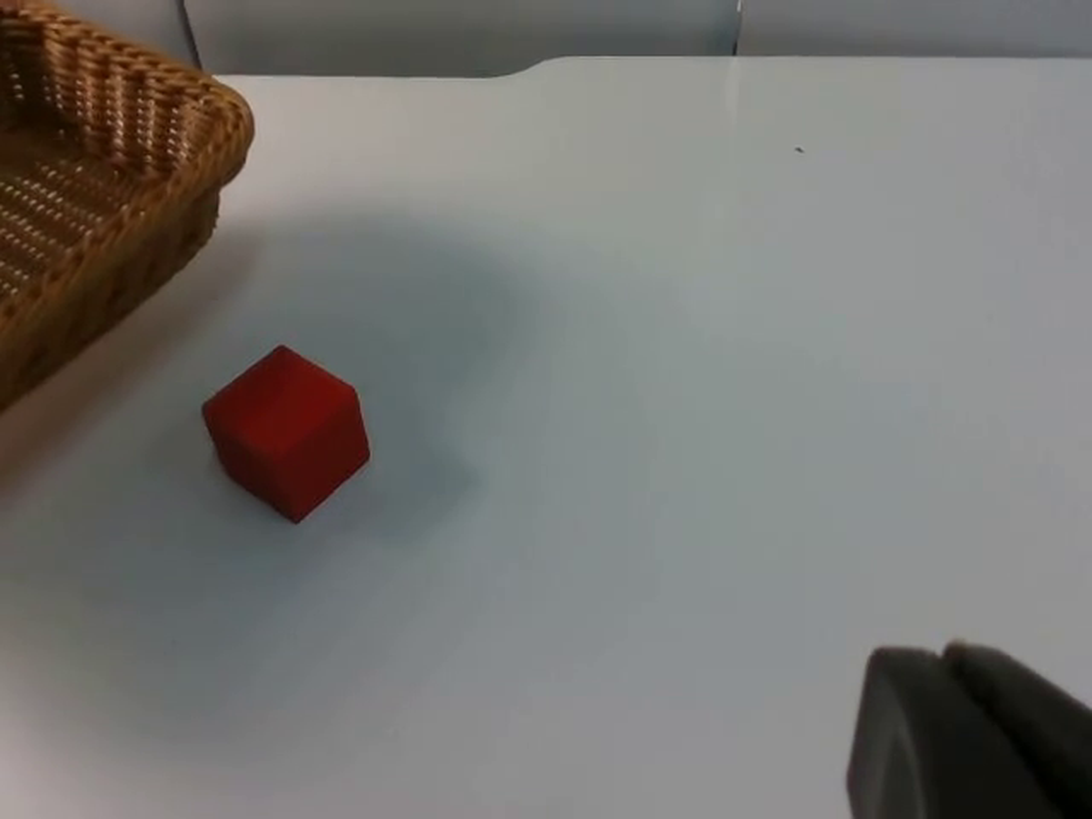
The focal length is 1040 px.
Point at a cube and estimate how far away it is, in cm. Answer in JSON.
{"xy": [285, 422], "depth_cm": 45.7}
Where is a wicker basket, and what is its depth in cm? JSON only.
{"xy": [123, 144], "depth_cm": 57.5}
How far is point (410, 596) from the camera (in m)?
0.453
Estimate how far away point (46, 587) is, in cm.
46.1
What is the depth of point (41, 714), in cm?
42.1
